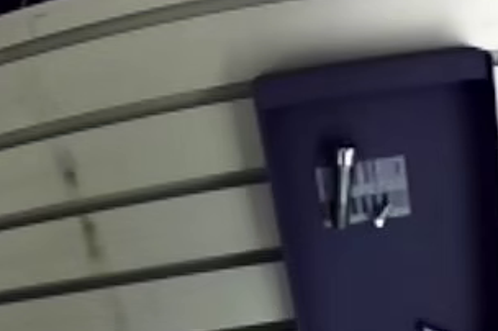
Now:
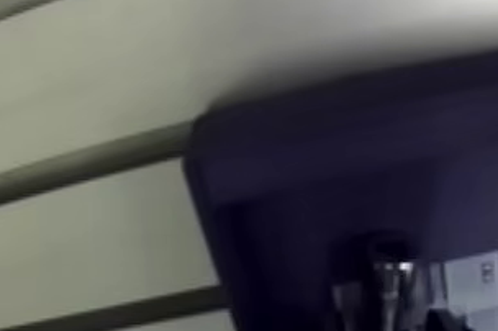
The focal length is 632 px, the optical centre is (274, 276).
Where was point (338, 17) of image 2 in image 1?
[323, 35]
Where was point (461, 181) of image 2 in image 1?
[380, 116]
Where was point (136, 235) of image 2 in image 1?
[218, 136]
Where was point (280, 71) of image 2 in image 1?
[296, 59]
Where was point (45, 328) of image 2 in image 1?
[155, 193]
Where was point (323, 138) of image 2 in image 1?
[312, 81]
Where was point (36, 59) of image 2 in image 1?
[180, 43]
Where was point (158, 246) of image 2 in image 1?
[228, 143]
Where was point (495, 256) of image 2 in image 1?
[401, 158]
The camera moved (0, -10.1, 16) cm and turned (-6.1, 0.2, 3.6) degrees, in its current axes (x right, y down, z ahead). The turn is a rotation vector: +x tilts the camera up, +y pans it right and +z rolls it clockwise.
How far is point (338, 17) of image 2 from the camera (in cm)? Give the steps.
Same point in image 1: (323, 35)
Lens distortion: too large to triangulate
Depth by eye ≈ 14.5 cm
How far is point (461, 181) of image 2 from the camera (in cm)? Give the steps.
Same point in image 1: (380, 116)
Lens distortion: too large to triangulate
Depth by eye ≈ 16.2 cm
